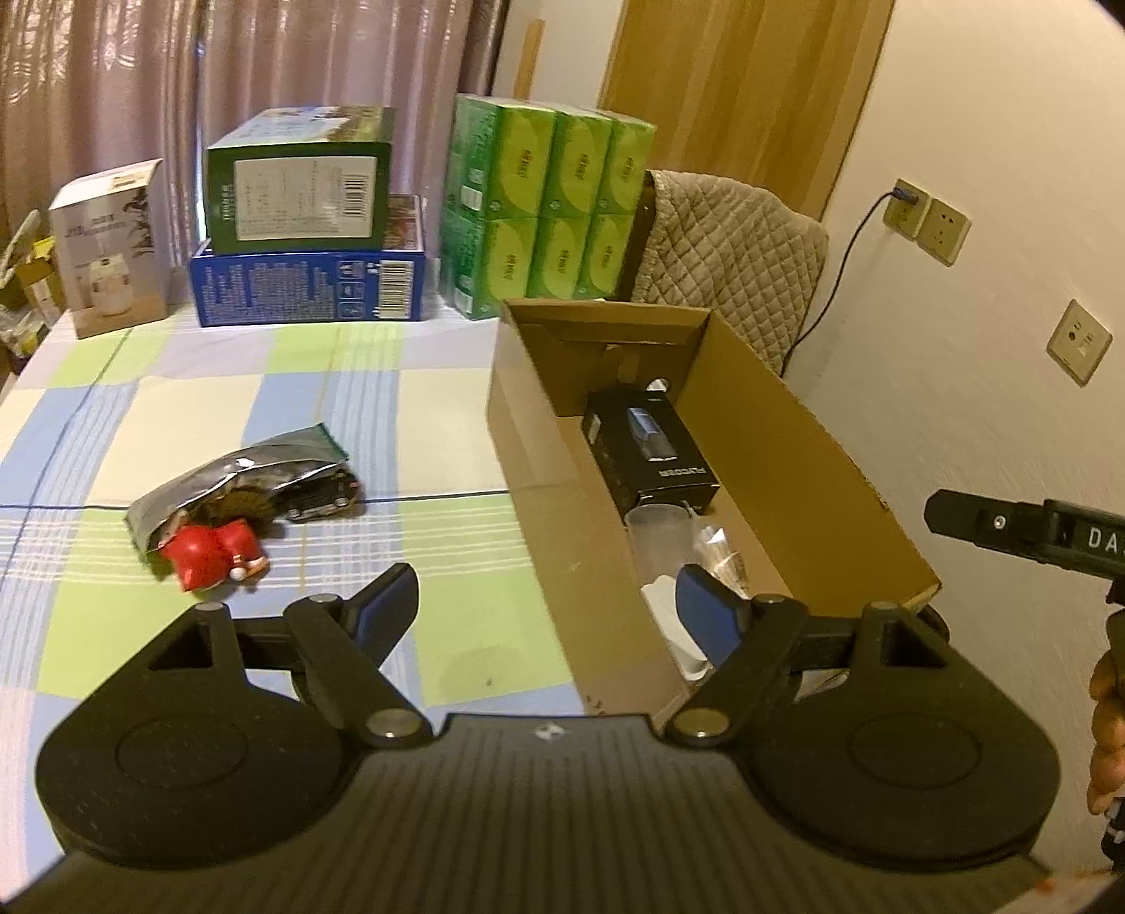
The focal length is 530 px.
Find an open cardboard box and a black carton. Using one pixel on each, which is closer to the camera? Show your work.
Open cardboard box: at (830, 451), depth ≈ 36.2 cm
Black carton: at (651, 451), depth ≈ 44.4 cm
Comparison: 36.2 < 44.4
Closer: open cardboard box
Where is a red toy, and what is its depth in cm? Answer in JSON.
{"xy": [211, 556], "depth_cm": 29.7}
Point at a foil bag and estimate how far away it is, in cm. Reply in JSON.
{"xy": [233, 479], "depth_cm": 32.5}
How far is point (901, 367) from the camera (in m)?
0.745
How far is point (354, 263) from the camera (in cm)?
52.9
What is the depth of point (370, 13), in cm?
99.1
